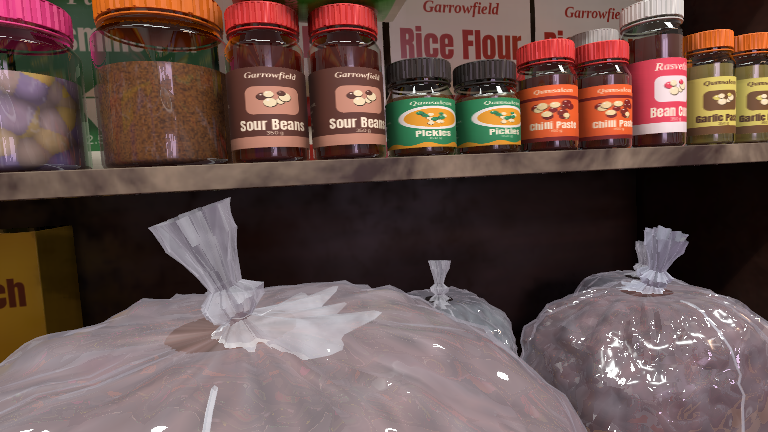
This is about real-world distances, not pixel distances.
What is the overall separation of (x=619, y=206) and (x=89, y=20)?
104.1cm

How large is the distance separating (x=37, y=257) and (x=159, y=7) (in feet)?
1.416

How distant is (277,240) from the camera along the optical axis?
805 millimetres

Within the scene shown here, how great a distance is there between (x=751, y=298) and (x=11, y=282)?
3.839 ft

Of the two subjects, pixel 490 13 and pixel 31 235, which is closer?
pixel 31 235

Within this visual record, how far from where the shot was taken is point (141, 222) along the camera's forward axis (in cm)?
75.3

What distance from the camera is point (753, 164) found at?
0.721m

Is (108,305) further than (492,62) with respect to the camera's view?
Yes

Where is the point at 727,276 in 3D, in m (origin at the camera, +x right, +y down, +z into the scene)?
(0.620, 0.109, 0.778)

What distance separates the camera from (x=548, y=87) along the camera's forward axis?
524mm

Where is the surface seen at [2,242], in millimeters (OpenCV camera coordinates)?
(-540, 37, 609)

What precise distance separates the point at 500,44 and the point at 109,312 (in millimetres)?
828

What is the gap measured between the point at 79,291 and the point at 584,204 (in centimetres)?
99.5

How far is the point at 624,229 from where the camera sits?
0.969 m

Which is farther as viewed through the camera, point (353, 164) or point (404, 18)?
point (404, 18)

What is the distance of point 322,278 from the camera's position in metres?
0.828

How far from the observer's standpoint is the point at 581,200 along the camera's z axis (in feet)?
3.085

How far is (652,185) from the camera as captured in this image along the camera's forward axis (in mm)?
924

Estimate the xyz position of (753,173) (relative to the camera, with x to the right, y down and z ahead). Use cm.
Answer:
(62.0, -7.1, 72.2)

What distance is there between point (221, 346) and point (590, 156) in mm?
478

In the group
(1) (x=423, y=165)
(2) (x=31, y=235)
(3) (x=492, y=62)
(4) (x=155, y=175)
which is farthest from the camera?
(2) (x=31, y=235)

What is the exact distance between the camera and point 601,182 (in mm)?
948

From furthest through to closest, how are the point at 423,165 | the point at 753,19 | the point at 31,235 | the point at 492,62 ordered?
the point at 753,19, the point at 31,235, the point at 492,62, the point at 423,165
